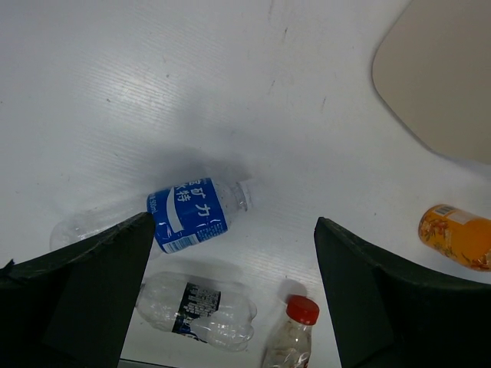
(1) Could you work out how far sideways the hand has to go to line up with the red-capped bottle?
(1) 6.4 centimeters left
(2) 6.4 centimeters right
Solution: 2
(2) What advance is still needed to bring the fingertips level with the red-capped bottle, in centimeters?
Solution: 0.5 centimeters.
